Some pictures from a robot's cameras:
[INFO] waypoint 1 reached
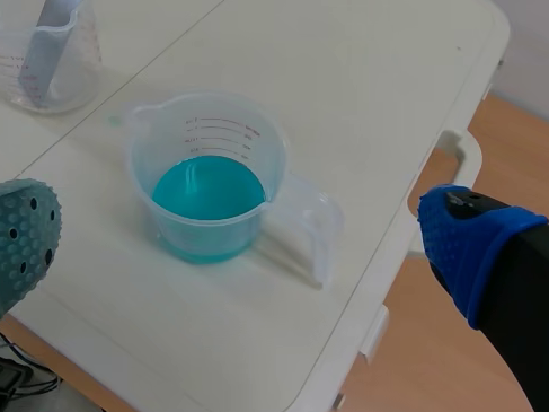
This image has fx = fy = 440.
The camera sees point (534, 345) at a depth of 7.9 centimeters.
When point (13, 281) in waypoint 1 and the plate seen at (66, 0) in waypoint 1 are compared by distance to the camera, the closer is point (13, 281) in waypoint 1.
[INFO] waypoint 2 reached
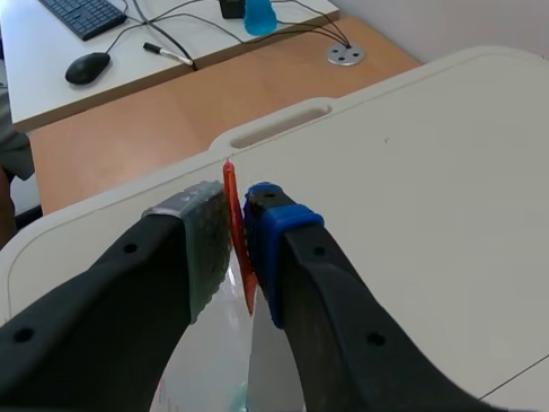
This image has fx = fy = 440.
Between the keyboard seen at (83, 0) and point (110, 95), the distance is 39.3 centimeters.
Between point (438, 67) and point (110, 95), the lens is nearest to point (438, 67).
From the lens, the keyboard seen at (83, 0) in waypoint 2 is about 105.6 centimeters away.
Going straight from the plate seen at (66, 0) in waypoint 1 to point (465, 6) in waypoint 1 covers 42.2 centimeters.
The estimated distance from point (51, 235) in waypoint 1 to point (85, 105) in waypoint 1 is 29.7 centimeters.
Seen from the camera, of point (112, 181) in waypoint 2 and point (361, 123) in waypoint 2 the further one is point (112, 181) in waypoint 2.
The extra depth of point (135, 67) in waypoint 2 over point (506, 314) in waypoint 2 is 59.0 centimeters.
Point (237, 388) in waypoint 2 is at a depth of 26.9 centimeters.
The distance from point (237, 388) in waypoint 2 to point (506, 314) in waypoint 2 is 17.5 centimeters.
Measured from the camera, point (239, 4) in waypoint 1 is 45.1 centimeters away.
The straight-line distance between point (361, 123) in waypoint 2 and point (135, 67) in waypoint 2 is 62.2 centimeters.
